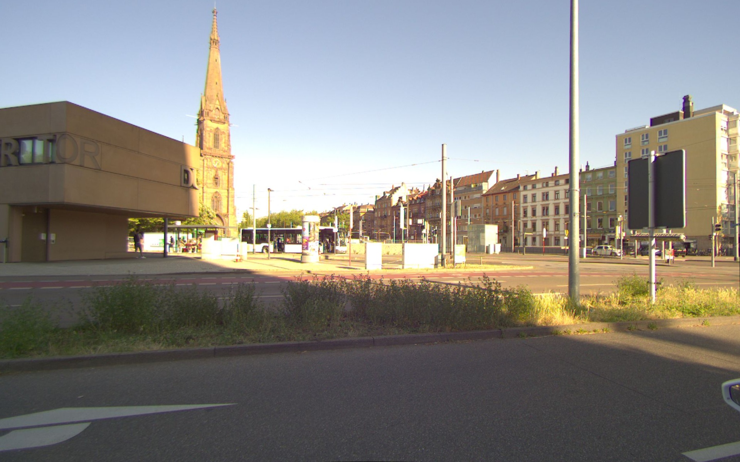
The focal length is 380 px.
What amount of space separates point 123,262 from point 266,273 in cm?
1020

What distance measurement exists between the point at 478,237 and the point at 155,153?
145 feet

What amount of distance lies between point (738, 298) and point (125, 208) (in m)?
26.1

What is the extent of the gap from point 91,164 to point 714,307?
24.6m

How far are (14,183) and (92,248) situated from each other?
5.41m

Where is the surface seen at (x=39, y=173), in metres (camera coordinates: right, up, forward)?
(-16.11, 2.81, 18.34)

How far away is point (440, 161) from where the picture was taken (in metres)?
23.1

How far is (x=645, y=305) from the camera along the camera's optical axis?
7.23 m

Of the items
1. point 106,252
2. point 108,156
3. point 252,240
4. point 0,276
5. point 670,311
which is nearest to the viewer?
point 670,311

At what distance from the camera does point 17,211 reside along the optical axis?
63.1 ft

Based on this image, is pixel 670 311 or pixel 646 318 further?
pixel 670 311

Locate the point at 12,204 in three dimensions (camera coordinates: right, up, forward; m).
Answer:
(-18.01, 1.41, 19.00)

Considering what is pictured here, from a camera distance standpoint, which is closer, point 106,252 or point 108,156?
point 108,156

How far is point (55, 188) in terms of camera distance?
18.1 metres

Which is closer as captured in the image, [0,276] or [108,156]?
[0,276]

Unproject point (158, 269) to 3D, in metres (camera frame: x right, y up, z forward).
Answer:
(-9.89, -1.58, 17.50)

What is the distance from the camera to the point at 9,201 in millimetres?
18791

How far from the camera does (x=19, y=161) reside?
19.0 meters

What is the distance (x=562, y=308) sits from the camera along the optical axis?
23.2ft

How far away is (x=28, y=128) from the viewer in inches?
730

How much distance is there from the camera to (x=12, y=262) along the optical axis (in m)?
18.2

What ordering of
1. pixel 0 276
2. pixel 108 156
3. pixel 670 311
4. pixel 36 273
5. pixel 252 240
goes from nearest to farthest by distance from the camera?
1. pixel 670 311
2. pixel 0 276
3. pixel 36 273
4. pixel 108 156
5. pixel 252 240

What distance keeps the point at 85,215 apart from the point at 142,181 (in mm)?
4097
